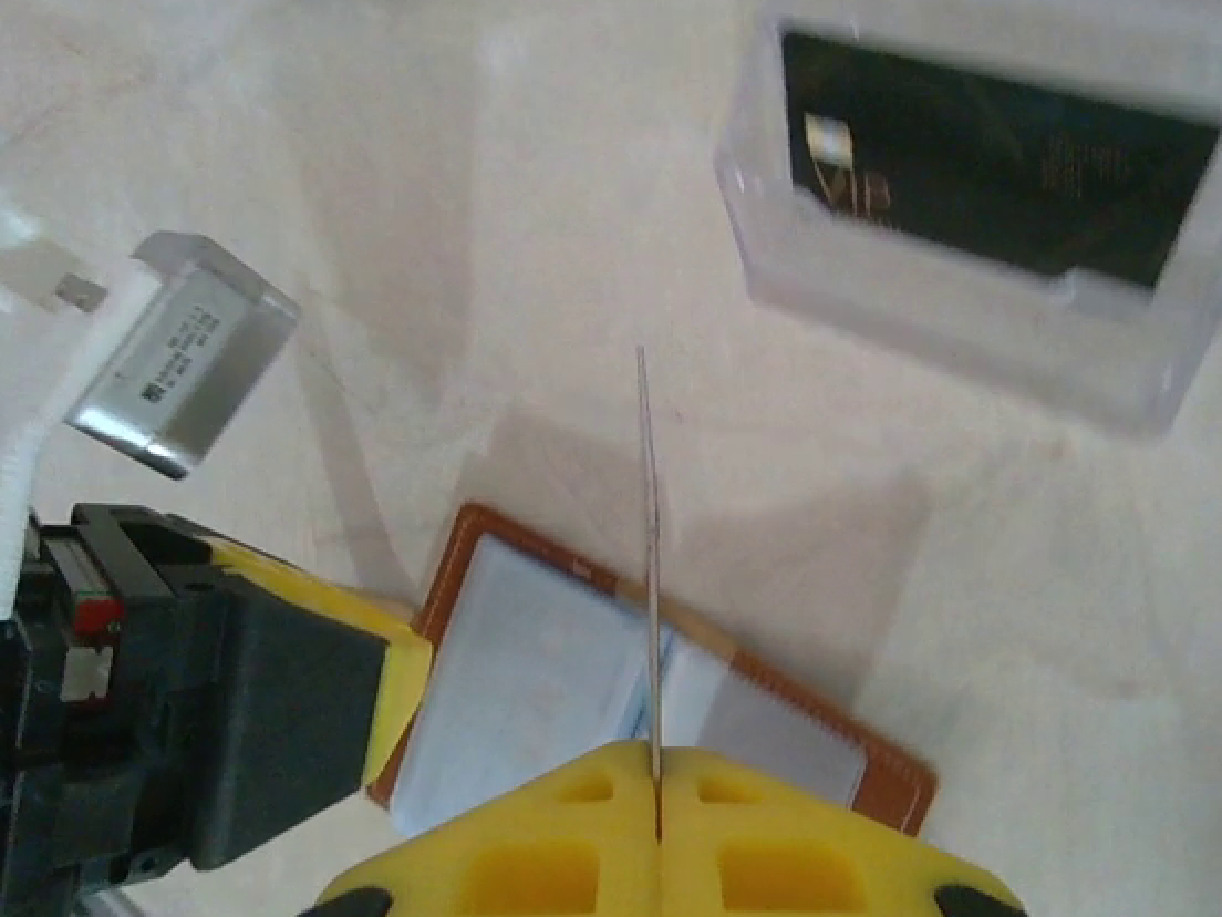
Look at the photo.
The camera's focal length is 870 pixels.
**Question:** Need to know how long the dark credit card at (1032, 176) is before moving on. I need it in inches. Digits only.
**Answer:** 3.3

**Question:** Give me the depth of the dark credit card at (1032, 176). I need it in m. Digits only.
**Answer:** 0.171

